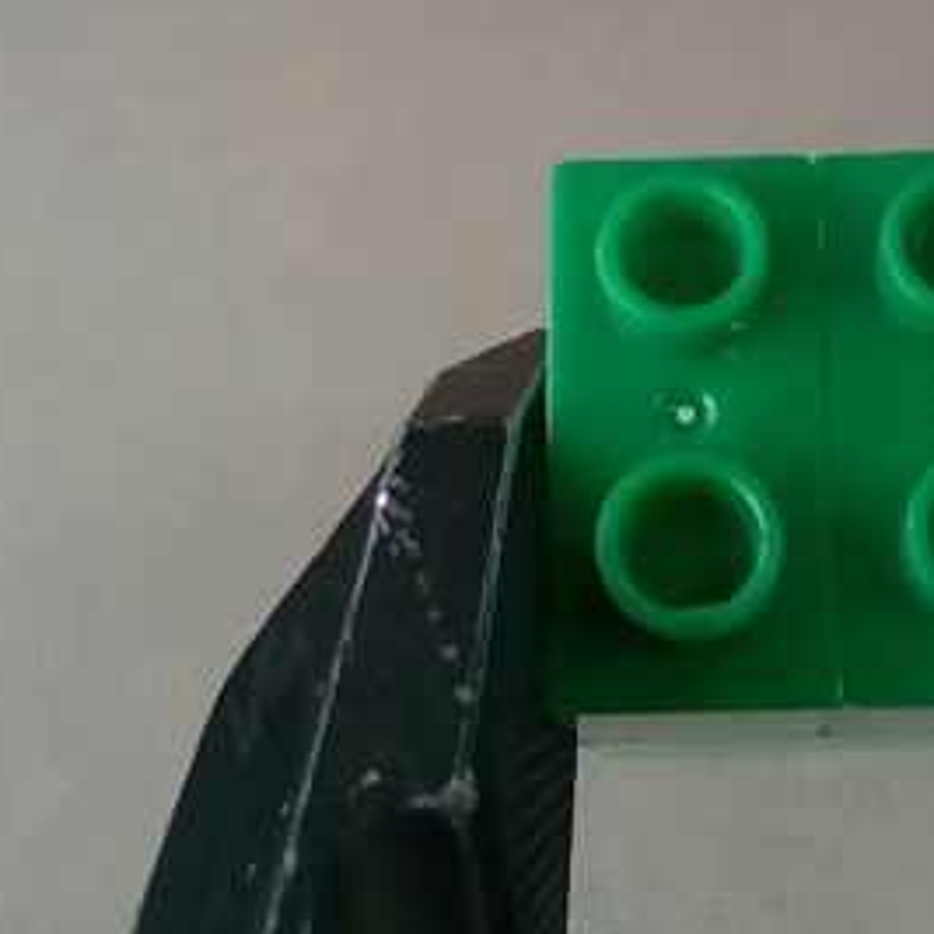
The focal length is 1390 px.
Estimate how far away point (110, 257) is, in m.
0.138
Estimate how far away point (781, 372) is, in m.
0.081
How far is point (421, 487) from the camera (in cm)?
7.3
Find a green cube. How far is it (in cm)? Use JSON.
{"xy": [694, 571], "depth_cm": 7.8}
